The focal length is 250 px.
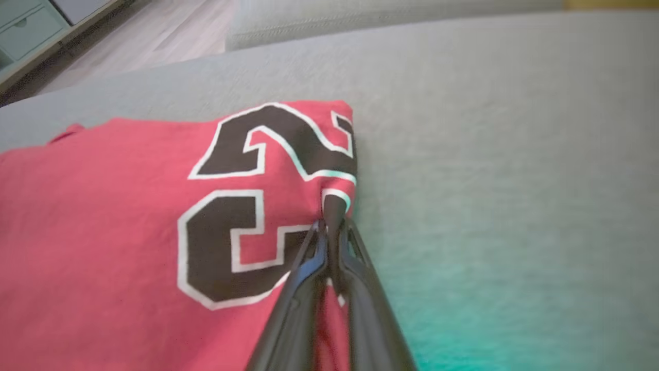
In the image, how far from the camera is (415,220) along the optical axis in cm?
11.7

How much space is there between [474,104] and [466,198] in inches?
2.97

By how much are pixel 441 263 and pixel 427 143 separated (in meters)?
0.071

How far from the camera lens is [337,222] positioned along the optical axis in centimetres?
9.5

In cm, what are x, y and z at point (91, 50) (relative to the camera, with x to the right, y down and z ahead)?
(-169.9, -110.7, 171.0)

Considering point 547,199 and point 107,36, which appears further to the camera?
point 107,36

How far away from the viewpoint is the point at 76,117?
0.242 metres

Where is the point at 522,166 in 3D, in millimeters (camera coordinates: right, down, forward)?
(98, -20, 126)

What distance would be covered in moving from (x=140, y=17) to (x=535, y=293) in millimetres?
2957

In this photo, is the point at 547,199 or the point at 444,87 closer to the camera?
the point at 547,199

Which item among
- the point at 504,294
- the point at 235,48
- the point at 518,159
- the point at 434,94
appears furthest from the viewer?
the point at 235,48

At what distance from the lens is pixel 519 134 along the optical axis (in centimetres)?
13.8

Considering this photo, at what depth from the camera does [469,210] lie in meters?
0.116

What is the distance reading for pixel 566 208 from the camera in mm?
110

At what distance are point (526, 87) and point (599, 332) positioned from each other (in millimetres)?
150

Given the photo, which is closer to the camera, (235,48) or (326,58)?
(326,58)

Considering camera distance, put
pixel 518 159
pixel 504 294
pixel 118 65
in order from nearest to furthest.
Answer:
pixel 504 294 → pixel 518 159 → pixel 118 65

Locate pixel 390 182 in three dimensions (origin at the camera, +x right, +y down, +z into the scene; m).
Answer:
(0.032, -0.012, 0.131)

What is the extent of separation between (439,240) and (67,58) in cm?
271.9

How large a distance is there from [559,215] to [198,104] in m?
0.249

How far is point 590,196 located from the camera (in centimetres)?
11.2

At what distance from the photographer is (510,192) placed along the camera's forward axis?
0.388 ft

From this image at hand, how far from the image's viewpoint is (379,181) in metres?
0.132
